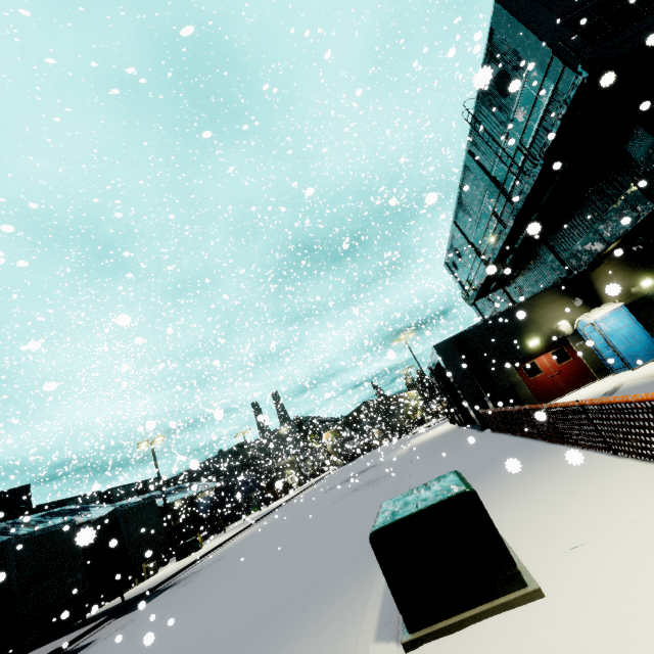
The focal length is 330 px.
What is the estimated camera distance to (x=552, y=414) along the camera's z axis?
7.50 meters

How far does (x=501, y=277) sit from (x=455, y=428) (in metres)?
11.6

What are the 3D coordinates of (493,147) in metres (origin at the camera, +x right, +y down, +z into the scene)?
(9.34, -10.09, 18.39)

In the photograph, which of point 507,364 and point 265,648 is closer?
point 265,648

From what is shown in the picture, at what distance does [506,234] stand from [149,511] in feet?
77.5

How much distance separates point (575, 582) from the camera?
3.13 metres

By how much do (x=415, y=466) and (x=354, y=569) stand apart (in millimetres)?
9345

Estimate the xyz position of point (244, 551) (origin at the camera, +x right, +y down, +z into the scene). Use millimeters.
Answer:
(-4265, 11629, 16953)

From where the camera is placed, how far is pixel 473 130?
19266mm

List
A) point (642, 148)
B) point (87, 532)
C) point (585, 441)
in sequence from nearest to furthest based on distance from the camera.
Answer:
point (87, 532) → point (585, 441) → point (642, 148)

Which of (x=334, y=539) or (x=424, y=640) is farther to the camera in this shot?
(x=334, y=539)

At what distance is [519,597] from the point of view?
3201mm

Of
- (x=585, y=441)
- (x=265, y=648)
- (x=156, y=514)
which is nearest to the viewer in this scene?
(x=265, y=648)

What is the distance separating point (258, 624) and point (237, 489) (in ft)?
163

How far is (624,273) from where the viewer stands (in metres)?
14.2

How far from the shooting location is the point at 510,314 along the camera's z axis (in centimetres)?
1770

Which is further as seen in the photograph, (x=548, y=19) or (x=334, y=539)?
(x=548, y=19)

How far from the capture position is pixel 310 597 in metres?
6.73

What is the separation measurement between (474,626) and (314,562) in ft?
23.3

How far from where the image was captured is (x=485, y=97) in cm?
1691

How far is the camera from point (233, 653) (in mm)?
5879

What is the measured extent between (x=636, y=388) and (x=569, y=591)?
10722 millimetres

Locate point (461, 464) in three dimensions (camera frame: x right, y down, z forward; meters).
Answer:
(4.54, 4.64, 11.05)
